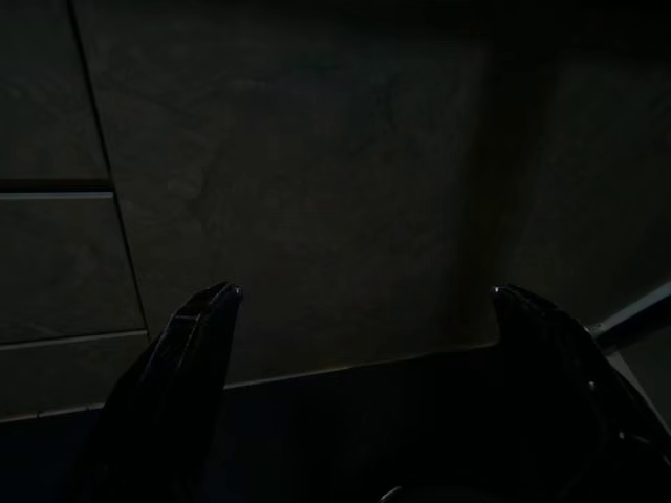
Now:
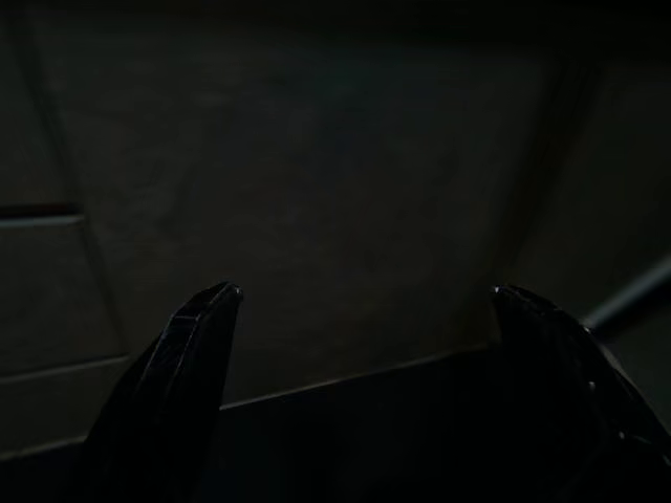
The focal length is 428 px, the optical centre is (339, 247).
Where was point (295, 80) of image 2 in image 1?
[360, 67]
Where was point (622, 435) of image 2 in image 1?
on the gripper
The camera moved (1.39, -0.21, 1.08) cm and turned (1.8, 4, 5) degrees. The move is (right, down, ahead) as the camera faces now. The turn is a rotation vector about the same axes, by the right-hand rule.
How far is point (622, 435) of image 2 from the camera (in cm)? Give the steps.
Same point in image 1: it moves with the camera, so can't triangulate
Depth by eye ≈ 6.4 cm
